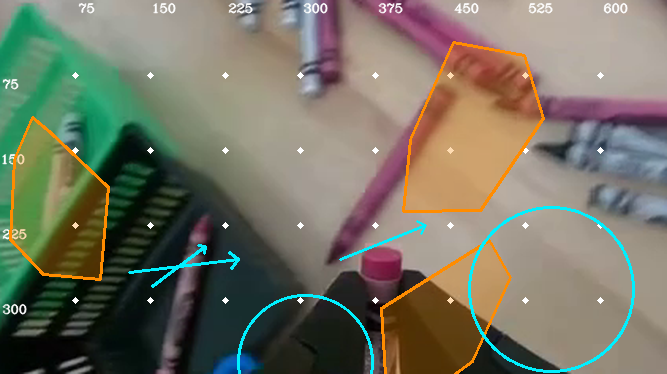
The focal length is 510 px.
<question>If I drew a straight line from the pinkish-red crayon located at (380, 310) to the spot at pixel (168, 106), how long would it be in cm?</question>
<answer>22.7cm</answer>
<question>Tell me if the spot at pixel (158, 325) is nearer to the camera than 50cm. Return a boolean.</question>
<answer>true</answer>
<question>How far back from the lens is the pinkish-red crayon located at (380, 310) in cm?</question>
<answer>10.3cm</answer>
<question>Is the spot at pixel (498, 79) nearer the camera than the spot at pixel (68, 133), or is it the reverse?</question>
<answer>the spot at pixel (498, 79)</answer>
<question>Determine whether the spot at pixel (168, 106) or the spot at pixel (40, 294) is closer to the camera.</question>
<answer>the spot at pixel (40, 294)</answer>
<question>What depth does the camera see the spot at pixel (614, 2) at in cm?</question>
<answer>19.3cm</answer>
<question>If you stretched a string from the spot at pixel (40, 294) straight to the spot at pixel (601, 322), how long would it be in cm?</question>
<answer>25.1cm</answer>
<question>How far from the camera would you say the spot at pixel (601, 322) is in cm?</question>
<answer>17.9cm</answer>
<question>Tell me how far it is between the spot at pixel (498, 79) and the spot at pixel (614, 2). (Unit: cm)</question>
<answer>4.9cm</answer>
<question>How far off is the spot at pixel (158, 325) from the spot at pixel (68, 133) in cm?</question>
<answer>13.5cm</answer>
